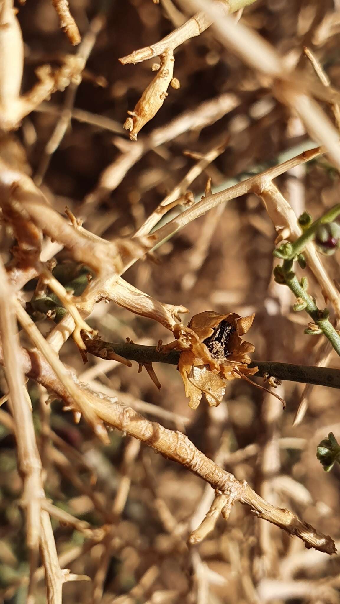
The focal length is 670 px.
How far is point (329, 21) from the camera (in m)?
0.100
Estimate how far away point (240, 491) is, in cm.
7.0
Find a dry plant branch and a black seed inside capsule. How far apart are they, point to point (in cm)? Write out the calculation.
Dry plant branch: at (208, 470), depth: about 7.0 cm
Black seed inside capsule: at (220, 341), depth: about 6.8 cm
Gap across the image: about 1.4 cm
Depth gap = 7.0 - 6.8 = 0.2 cm
Straight-line distance = sqrt(gap across the image^2 + depth gap^2) = sqrt(1.4^2 + 0.2^2) = 1.4 cm
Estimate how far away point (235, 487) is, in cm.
7.0
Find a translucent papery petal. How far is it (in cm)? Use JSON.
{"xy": [209, 385], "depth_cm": 6.7}
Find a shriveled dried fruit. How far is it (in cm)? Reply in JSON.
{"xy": [212, 354], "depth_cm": 6.7}
